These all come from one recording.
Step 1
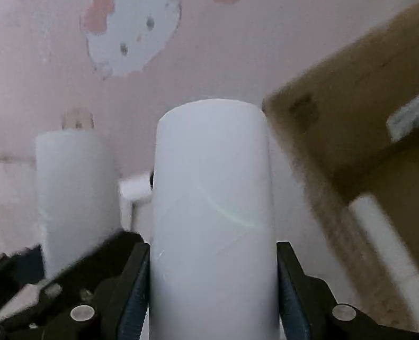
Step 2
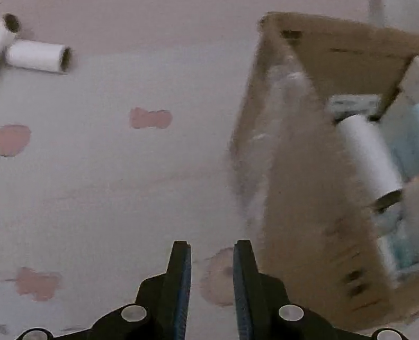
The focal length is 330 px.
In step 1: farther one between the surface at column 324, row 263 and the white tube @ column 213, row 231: The surface at column 324, row 263.
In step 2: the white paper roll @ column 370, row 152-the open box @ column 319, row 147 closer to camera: The open box.
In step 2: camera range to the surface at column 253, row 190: 31.1 centimeters.
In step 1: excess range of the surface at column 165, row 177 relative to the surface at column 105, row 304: 3.0 centimeters.
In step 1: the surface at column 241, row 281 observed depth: 10.0 centimeters.
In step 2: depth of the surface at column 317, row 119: 18.9 centimeters.
